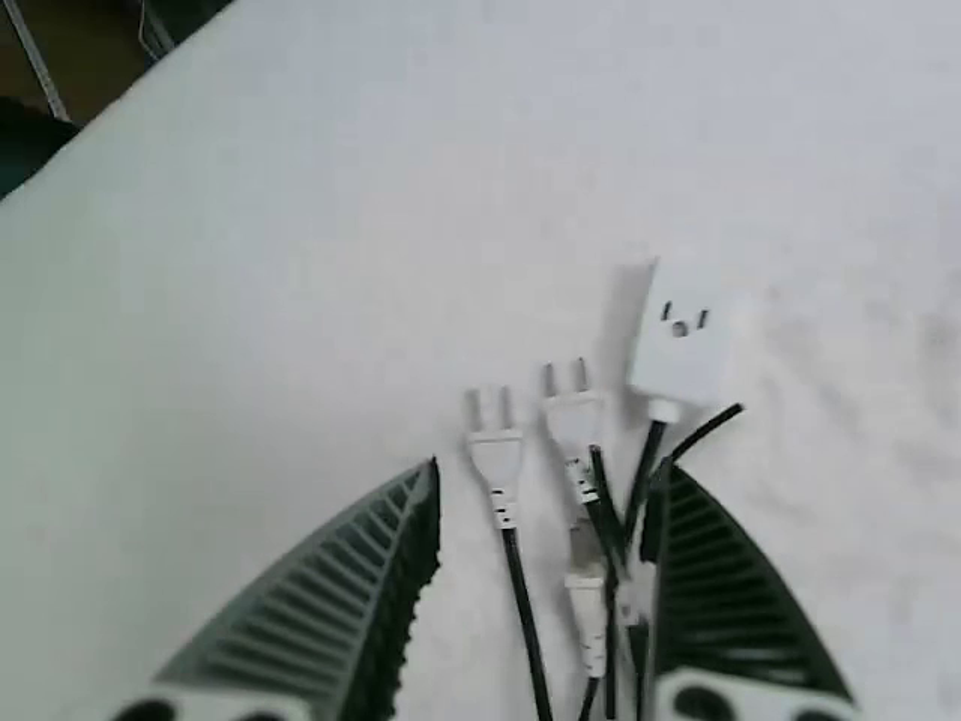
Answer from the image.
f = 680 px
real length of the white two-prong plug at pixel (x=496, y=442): 5 centimetres
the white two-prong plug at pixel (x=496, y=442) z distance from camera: 26 centimetres
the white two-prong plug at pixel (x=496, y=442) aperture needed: 2 centimetres
